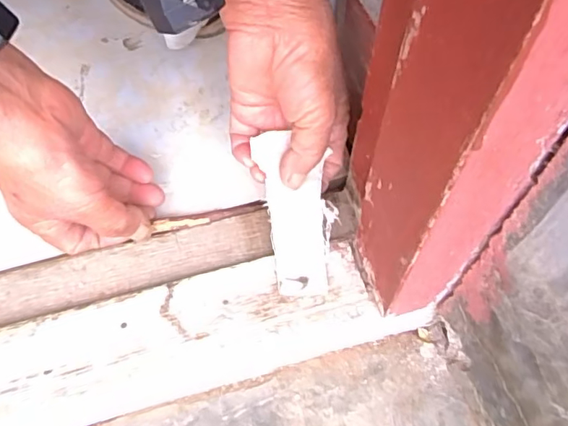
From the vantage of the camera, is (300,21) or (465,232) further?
(300,21)

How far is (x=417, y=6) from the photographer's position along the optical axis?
18.1 centimetres

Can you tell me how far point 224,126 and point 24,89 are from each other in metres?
0.164

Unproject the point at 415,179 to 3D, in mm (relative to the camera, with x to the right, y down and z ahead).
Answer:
(55, -14, 220)

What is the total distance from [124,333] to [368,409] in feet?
0.504

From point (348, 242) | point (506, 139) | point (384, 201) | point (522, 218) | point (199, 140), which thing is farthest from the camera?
point (199, 140)

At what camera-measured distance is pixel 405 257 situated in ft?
0.824

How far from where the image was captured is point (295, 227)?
315 mm

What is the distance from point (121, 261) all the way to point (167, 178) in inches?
2.81

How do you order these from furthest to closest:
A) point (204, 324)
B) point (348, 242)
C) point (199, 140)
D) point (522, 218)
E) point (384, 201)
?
point (199, 140) → point (348, 242) → point (204, 324) → point (384, 201) → point (522, 218)

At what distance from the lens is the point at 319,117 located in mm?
282

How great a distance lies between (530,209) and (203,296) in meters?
0.184

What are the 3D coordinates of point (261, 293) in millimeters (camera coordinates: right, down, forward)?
(-13, 48, 313)

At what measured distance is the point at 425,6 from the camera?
17.6cm

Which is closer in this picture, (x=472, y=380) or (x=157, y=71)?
(x=472, y=380)

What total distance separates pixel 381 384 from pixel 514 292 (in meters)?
0.125

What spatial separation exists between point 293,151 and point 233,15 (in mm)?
79

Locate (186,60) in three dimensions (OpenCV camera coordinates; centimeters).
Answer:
(-8.1, -12.6, 43.4)

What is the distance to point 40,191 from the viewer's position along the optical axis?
0.270 meters

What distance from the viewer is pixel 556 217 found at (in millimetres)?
201

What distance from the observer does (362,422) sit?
1.050ft

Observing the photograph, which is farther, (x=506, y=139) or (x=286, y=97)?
(x=286, y=97)

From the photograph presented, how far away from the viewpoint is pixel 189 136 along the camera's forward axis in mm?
395
